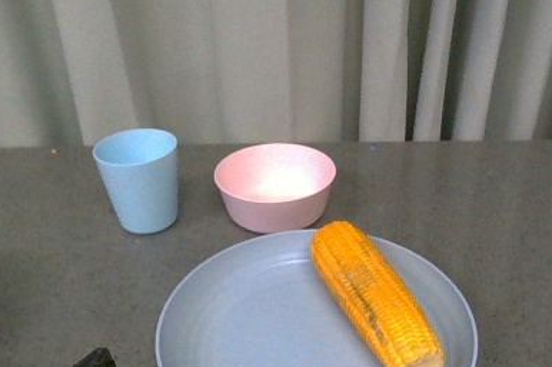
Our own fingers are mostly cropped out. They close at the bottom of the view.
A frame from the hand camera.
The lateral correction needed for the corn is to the right.
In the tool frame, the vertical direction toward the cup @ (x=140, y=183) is down.
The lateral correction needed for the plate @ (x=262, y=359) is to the left.
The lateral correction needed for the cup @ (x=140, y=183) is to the left.
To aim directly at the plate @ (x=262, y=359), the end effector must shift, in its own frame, down.
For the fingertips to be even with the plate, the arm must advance 234 mm.
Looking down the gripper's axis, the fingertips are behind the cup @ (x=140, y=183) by 390 mm.
